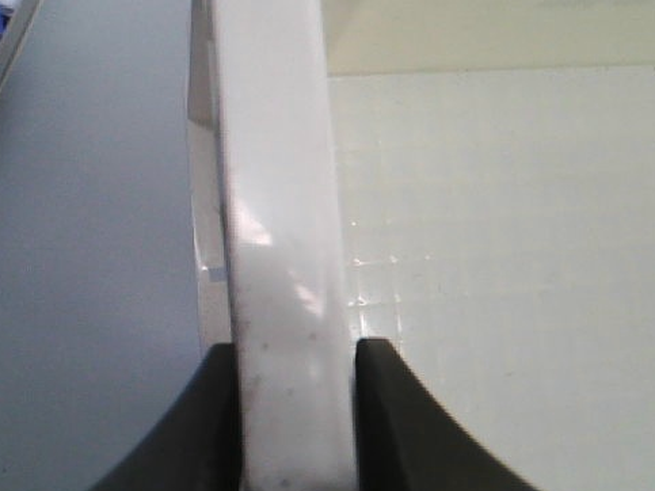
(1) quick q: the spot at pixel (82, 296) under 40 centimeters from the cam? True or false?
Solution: false
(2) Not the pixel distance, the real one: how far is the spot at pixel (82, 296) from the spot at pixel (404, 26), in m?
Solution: 0.89 meters
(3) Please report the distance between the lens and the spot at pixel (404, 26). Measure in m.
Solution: 0.28 meters
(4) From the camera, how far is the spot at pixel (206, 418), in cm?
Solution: 9 centimeters
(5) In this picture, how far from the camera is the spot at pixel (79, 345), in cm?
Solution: 102 centimeters
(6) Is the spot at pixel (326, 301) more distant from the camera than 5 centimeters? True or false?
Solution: true
